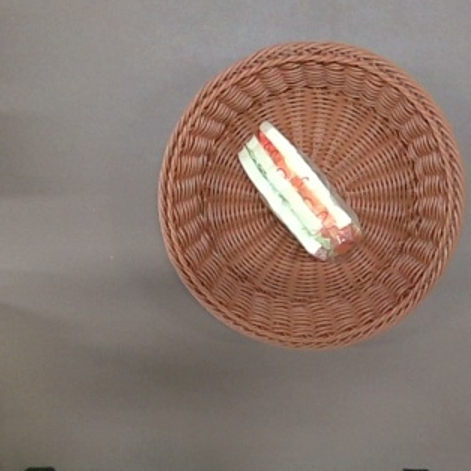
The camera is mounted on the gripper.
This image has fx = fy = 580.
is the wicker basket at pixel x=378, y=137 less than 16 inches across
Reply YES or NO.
YES
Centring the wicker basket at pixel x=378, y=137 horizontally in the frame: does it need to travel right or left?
Left
